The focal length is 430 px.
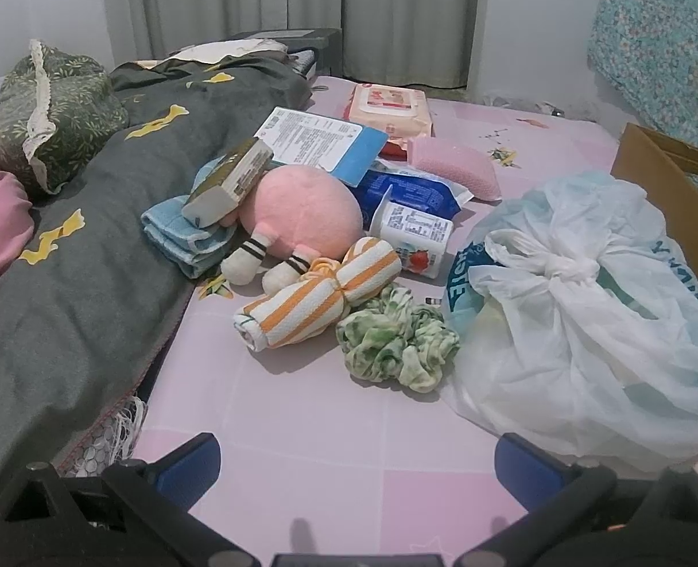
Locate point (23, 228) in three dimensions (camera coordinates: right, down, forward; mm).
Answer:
(-329, -67, 339)

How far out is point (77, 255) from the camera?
0.293 metres

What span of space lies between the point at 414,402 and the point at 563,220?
0.153m

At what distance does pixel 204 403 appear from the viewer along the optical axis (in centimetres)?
25.1

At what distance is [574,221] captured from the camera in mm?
249

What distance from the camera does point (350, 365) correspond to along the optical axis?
254 mm

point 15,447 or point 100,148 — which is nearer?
point 15,447

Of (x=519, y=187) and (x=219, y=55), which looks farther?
(x=219, y=55)

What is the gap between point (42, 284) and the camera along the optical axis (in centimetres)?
26.7

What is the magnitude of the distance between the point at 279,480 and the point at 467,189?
1.040 ft

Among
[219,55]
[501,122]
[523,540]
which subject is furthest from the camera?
[219,55]

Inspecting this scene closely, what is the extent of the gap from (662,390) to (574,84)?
2.312 metres

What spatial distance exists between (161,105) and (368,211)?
0.463 m

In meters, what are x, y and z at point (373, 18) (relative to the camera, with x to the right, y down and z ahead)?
(0.136, -1.569, 2.158)

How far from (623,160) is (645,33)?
1.604 meters

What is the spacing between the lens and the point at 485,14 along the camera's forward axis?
1.821 m

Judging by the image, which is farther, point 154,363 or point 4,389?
point 154,363

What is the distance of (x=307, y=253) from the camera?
308 millimetres

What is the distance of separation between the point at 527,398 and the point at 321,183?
0.688ft

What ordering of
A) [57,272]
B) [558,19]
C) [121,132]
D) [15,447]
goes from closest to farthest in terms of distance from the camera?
[15,447], [57,272], [121,132], [558,19]

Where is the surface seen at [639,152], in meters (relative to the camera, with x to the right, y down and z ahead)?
(0.267, -0.132, 0.319)

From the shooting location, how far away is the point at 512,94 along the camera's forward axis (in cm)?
207.6

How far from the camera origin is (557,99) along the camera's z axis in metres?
1.986
